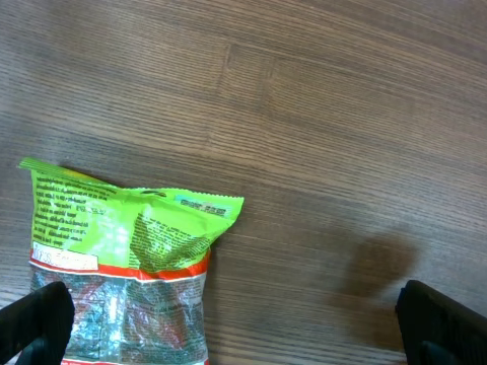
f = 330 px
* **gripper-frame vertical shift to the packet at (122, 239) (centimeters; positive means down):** 5
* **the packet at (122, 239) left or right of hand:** left
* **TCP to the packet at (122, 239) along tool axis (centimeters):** 10
